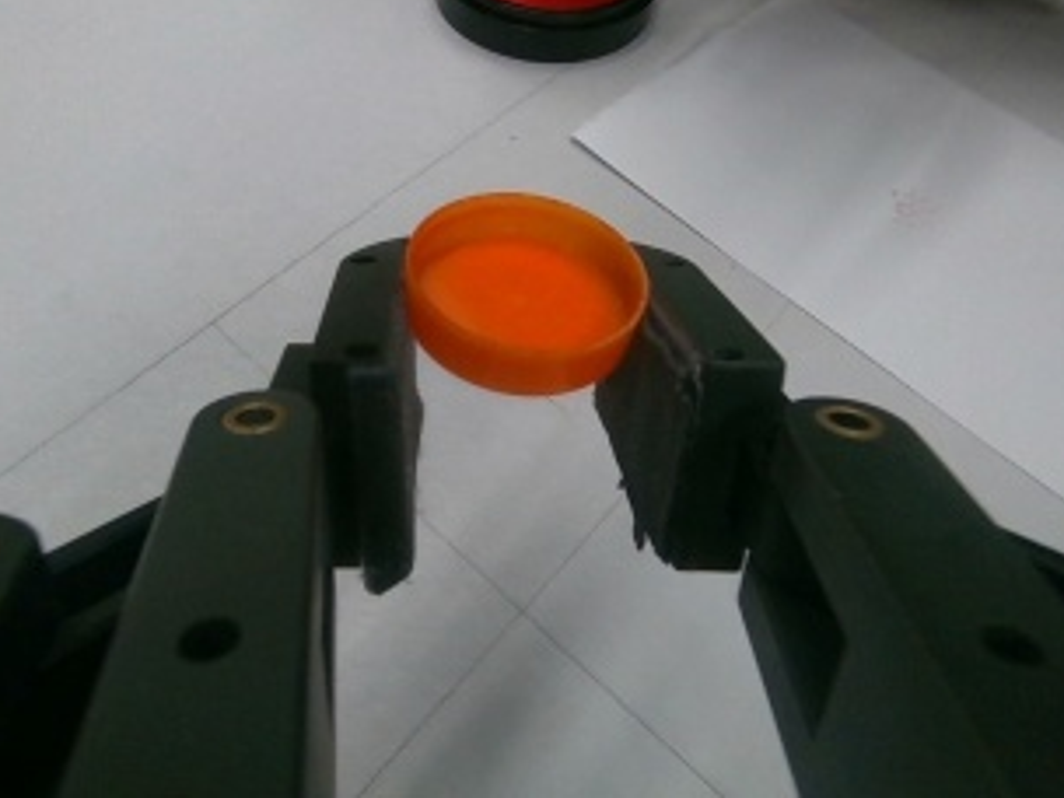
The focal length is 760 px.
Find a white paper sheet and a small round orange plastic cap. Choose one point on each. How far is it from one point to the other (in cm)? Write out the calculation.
White paper sheet: pixel (922, 222), depth ≈ 19.6 cm
Small round orange plastic cap: pixel (523, 299), depth ≈ 10.4 cm
Gap in the image plane ≈ 11.6 cm
Depth gap = 19.6 − 10.4 = 9.2 cm
Distance = √(gap in the image plane² + depth gap²) = √(11.6² + 9.2²) = 14.8 cm
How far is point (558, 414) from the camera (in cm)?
16.3
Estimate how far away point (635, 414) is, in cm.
9.9
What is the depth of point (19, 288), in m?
0.173
